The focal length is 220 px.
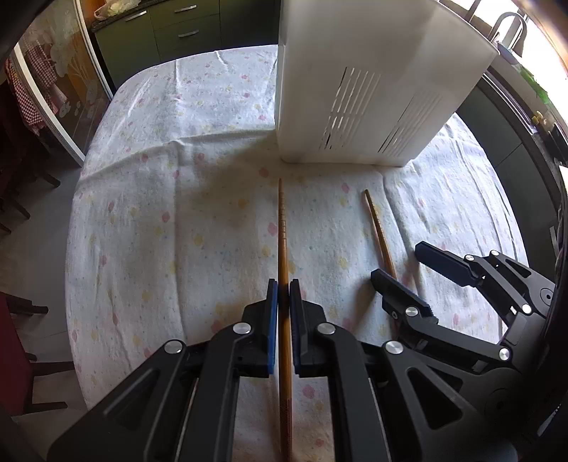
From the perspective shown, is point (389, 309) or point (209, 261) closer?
point (389, 309)

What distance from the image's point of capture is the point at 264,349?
0.233 feet

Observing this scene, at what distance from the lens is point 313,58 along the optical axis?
8.6 centimetres

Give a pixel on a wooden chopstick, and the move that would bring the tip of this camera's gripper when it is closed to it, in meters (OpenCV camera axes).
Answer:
(282, 227), offset (0.000, -0.039, 0.017)

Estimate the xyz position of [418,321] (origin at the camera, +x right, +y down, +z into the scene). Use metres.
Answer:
(0.070, 0.045, 0.089)

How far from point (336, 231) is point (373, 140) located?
8.0 cm

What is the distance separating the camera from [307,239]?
156mm

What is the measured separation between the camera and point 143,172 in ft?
0.543

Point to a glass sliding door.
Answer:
[53,89]

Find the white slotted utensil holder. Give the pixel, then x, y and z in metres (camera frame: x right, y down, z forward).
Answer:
(355, 89), at (0.044, -0.086, 0.105)

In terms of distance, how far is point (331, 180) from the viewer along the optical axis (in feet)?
0.573

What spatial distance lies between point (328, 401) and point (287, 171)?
17.9 cm

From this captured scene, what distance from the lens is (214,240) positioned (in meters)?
0.150

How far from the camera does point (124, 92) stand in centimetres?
21.6

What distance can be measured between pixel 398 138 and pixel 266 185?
11.6 cm

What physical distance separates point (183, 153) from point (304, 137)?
109mm

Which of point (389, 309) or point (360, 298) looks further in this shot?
point (360, 298)

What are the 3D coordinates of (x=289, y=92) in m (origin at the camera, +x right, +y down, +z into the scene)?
(0.004, -0.083, 0.111)

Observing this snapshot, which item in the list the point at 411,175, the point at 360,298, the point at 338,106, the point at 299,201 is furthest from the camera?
the point at 411,175

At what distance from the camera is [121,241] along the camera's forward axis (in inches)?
5.61
